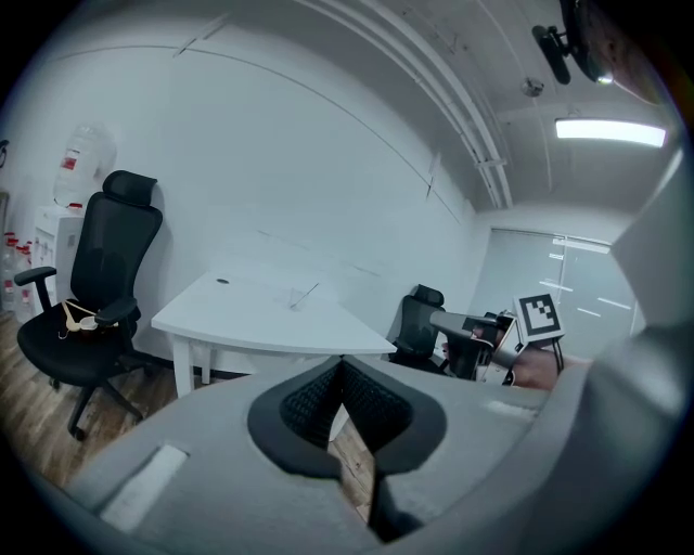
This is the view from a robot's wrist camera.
Looking at this photo, is the table located at <251, 324> or the cup located at <297, 301> farther from where the picture was taken? -> the cup
From the camera, how far is point <365, 158>, in cm? Roughly is fine. Don't use digits. -> one hundred eleven centimetres
Can you tell how far point <413, 144> is from the camera, in cm? Roughly is fine. Don't use digits. -> one hundred thirty-two centimetres
How far does the camera sit from point <376, 348>, in cm? Roughly is fine. Don't use digits. -> sixty-seven centimetres
Say whether point <279, 199> is located less than 200 centimetres from the camera that shot this. -> yes
In the actual world, the cup located at <297, 301> is how far from point <376, 348>, in cm? Roughly is fine. Don't use digits. -> forty-three centimetres
Is point <386, 266> more distant from the camera than 220 centimetres? -> no
